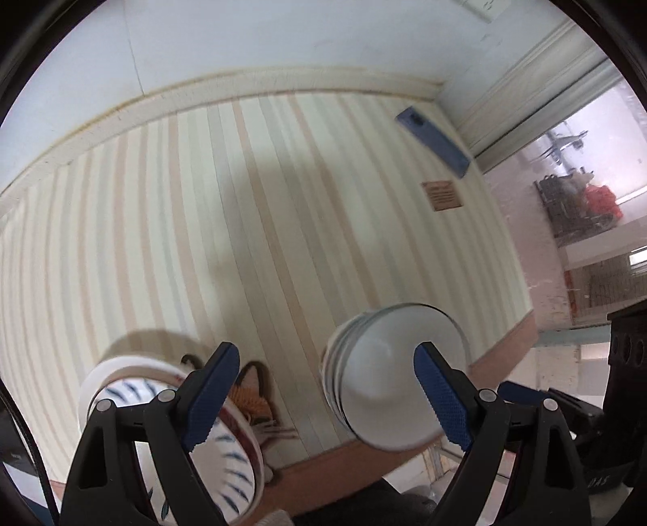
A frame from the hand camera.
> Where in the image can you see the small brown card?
[443, 195]
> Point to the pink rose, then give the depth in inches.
no pink rose in view
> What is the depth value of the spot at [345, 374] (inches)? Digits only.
6.4
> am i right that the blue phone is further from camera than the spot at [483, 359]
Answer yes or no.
yes
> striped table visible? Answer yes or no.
yes
